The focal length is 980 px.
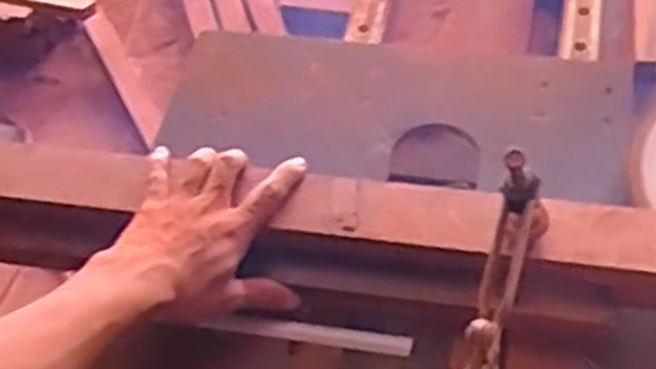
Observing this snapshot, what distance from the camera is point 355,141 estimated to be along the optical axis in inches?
32.64

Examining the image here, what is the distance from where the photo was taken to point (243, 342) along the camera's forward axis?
2.339 ft

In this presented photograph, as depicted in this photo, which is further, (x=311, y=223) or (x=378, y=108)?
(x=378, y=108)

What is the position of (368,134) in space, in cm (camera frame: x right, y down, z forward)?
(3.5, -4.3, 83.1)

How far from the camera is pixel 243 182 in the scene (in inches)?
28.85

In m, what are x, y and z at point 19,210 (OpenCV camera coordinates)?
(-0.236, 0.020, 0.748)

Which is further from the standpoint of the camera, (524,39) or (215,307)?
(524,39)

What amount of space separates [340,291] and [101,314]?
0.195m

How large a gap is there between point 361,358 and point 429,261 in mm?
89

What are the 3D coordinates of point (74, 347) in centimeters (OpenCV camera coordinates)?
(-14.4, 9.3, 55.5)

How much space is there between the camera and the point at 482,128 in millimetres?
835

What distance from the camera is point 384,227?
71.7 centimetres

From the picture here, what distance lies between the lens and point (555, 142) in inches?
32.38

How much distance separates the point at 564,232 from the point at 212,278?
25.1 centimetres

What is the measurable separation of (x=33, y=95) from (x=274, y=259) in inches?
59.74

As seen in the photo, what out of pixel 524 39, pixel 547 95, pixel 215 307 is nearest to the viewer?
pixel 215 307

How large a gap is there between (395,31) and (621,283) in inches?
15.44

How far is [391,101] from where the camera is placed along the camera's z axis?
84.9 centimetres

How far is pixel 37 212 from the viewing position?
0.749m

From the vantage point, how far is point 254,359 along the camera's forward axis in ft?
2.322

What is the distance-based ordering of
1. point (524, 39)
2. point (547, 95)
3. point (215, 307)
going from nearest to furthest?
point (215, 307) < point (547, 95) < point (524, 39)

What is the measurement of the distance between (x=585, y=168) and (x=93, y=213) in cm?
40.0
